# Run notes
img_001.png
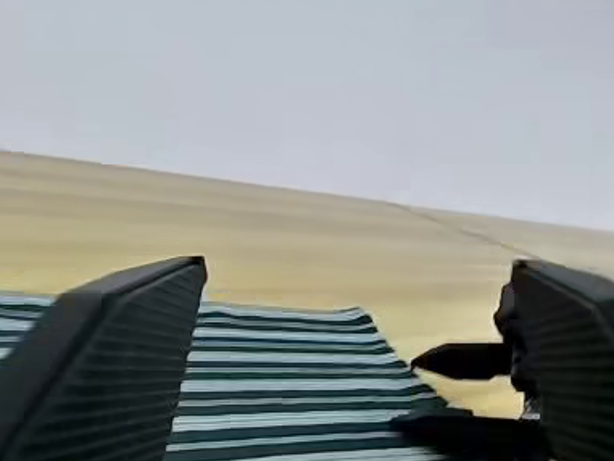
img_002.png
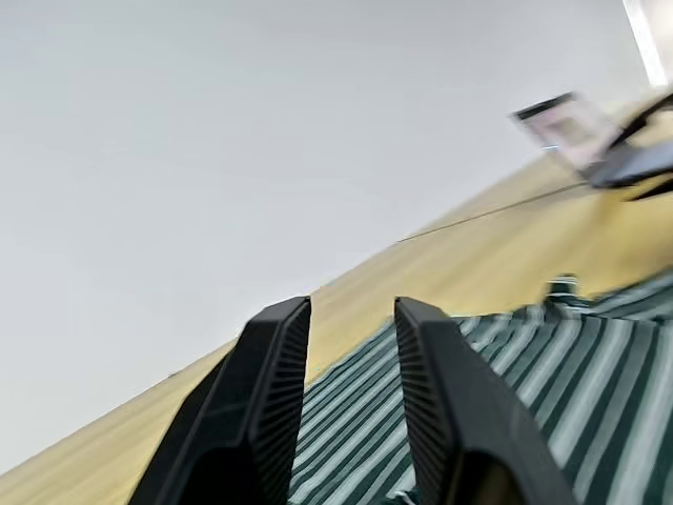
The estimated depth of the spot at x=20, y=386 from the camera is 566 mm.
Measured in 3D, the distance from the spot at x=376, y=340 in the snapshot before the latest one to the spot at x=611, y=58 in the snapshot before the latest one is 972 mm.
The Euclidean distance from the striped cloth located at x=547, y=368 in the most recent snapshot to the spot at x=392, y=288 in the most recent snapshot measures 343 mm.
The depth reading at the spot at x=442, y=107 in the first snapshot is 899 mm.
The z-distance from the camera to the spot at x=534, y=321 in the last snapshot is 314 mm.
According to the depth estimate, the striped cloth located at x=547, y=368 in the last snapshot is 251 mm from the camera.
